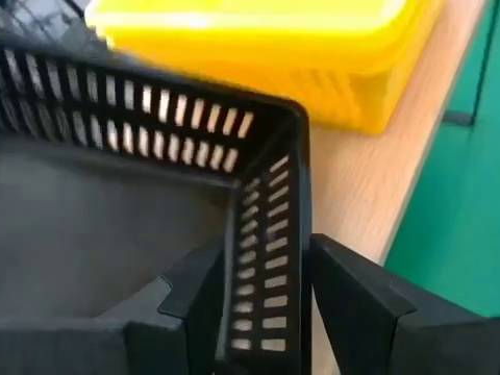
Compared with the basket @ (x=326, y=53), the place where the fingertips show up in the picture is lower.
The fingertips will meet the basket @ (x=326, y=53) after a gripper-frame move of 1.7 centimeters to the right, 6.0 centimeters up and 2.0 centimeters forward.
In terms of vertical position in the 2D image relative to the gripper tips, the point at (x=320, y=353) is further down.
